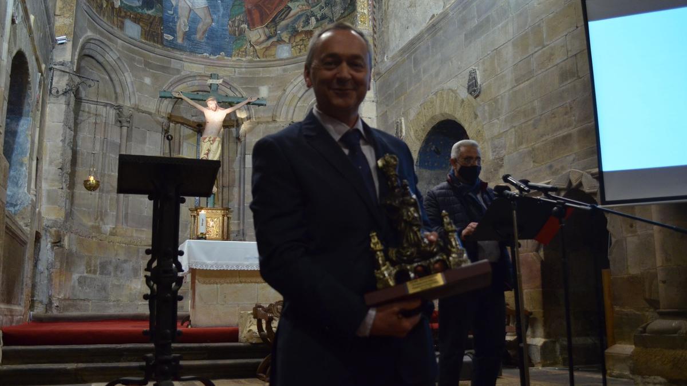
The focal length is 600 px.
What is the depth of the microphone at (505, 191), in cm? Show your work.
Edge pixels: (494, 190), (517, 195)
True span across the view ≈ 12.6 cm
Span in pixels = √((517 − 494)² + (195 − 190)²) = 24 px
Distance from the camera = focal length × true span ÷ span in pixels = 600 × 12.6 ÷ 24 = 315.0 cm
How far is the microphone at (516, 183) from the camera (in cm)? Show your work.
Edge pixels: (502, 179), (530, 188)
True span across the view ≈ 16.9 cm
Span in pixels = √((530 − 502)² + (188 − 179)²) = 29 px
Distance from the camera = focal length × true span ÷ span in pixels = 600 × 16.9 ÷ 29 = 349.7 cm
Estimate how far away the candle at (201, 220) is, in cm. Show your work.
Edge pixels: (202, 209), (201, 236)
True span across the view ≈ 34.8 cm
Span in pixels = √((202 − 201)² + (236 − 209)²) = 27 px
Distance from the camera = focal length × true span ÷ span in pixels = 600 × 34.8 ÷ 27 = 773.3 cm
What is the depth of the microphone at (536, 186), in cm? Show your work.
Edge pixels: (519, 181), (558, 190)
True span across the view ≈ 23.9 cm
Span in pixels = √((558 − 519)² + (190 − 181)²) = 40 px
Distance from the camera = focal length × true span ÷ span in pixels = 600 × 23.9 ÷ 40 = 358.5 cm
